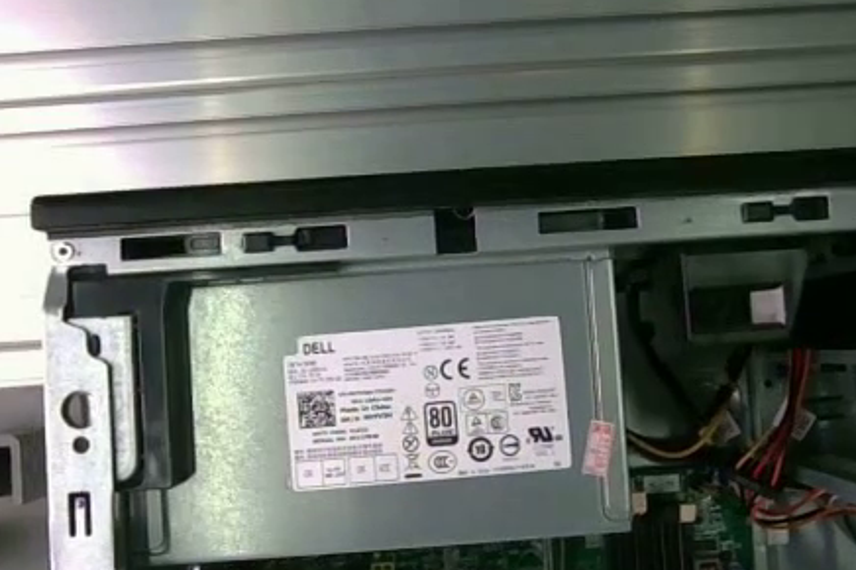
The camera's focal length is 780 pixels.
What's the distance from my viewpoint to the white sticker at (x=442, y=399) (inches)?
8.5 inches
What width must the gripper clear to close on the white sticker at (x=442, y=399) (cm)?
4.2 centimetres
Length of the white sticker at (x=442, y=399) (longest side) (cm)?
7.7 centimetres
